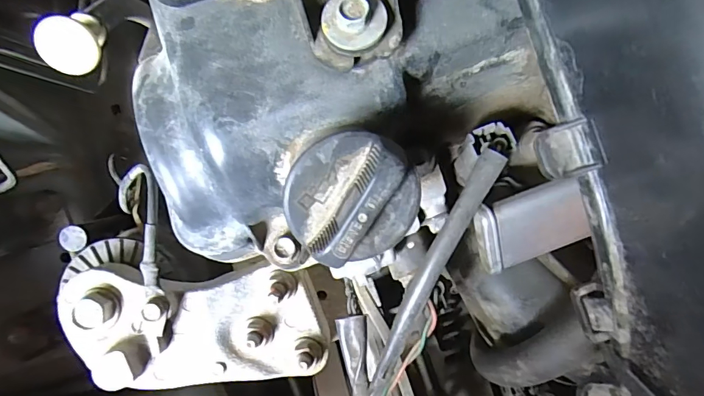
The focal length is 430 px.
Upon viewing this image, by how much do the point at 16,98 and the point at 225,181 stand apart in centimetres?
21.9

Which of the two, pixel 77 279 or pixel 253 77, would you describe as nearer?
pixel 253 77

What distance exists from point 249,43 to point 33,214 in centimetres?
24.9

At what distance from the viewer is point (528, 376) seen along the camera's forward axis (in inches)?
7.11

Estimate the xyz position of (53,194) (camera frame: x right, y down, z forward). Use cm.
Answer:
(-22.2, -0.3, 32.2)

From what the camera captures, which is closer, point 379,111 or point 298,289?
point 379,111

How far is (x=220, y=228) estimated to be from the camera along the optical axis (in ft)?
0.611

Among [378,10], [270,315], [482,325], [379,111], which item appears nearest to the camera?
[378,10]

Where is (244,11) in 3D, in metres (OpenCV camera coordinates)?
(-0.041, -0.071, 0.164)

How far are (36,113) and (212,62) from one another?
22.3cm

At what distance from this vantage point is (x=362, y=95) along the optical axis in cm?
16.0

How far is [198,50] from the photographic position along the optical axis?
0.528ft

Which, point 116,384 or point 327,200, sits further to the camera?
point 116,384

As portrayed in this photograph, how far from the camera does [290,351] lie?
0.249m

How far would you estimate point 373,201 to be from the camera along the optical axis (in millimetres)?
135

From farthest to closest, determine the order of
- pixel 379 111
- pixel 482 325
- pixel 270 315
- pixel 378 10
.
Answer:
pixel 270 315 > pixel 482 325 > pixel 379 111 > pixel 378 10

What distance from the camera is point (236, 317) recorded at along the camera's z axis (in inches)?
9.70

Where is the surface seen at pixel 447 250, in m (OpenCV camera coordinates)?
(0.039, 0.021, 0.178)

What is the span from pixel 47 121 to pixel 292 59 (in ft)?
0.821

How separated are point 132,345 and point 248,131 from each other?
0.155 metres

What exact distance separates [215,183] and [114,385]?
0.452 ft

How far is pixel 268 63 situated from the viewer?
0.523 ft

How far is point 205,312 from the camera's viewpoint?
23.9 cm
